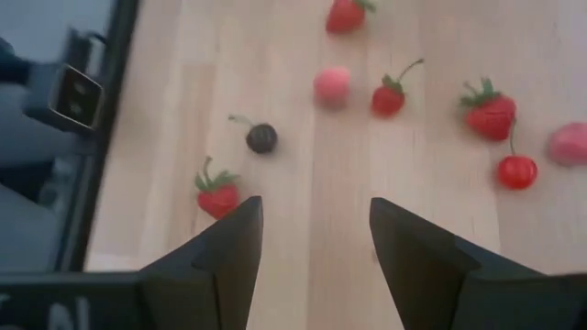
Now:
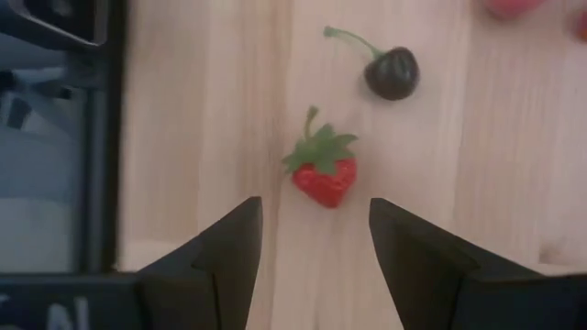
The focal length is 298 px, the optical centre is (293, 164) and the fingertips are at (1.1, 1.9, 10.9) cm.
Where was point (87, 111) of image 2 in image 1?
[80, 168]
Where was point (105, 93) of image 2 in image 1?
[93, 157]
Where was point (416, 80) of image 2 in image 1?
[276, 142]
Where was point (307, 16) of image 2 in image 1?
[220, 106]
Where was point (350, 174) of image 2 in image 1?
[231, 196]
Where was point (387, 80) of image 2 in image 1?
[256, 142]
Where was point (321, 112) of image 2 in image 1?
[214, 160]
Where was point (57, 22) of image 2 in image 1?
[71, 116]
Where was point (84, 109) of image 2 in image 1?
[78, 167]
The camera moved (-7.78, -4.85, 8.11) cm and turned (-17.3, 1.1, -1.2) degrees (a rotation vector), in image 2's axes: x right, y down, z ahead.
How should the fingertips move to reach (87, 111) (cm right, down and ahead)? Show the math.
Same point in image 1: (80, 168)
Lens distortion: small
With the camera's turn undone = (80, 168) rotated by (17.3, -1.1, 1.2) degrees = (62, 70)
Shift in y = 70 - 111 = -41 px
Pixels from centre = 70 - 164 = -94 px
Depth = (focal length * move down - pixels from centre * move ahead) / shift = (298 * (-4.85) - (-94) * 8.11) / (-41) = (-1445.3 - (-762.34)) / (-41) = -682.96 / (-41) = 16.7 cm
Right of the camera = (x - centre x) * depth / focal length = (87 - 293) * 16.7 / 298 = -11.5 cm
Down from the camera = (y - centre y) * depth / focal length = (111 - 164) * 16.7 / 298 = -3.0 cm
From the fingertips = (right, down, depth) - fingertips = (-11.5, -3.0, 16.7) - (1.1, 1.9, 10.9) = (-12.6, -4.9, 5.8) cm
Would the fingertips close on that exact spot? no
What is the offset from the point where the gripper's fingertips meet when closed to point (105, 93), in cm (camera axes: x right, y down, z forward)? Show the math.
Same point in image 1: (93, 157)
Lens distortion: small
With the camera's turn undone = (93, 157) rotated by (17.3, -1.1, 1.2) degrees = (74, 58)
Shift in y = 58 - 93 = -35 px
Pixels from centre = 58 - 164 = -106 px
Depth = (focal length * move down - pixels from centre * move ahead) / shift = (298 * (-4.85) - (-106) * 8.11) / (-35) = (-1445.3 - (-859.66)) / (-35) = -585.64 / (-35) = 16.7 cm
Right of the camera ≈ -10.7 cm
Down from the camera ≈ -4.1 cm
From the fingertips = (right, down, depth) - fingertips = (-10.7, -4.1, 16.7) - (1.1, 1.9, 10.9) = (-11.8, -6.0, 5.8) cm
Would the fingertips close on that exact spot? no
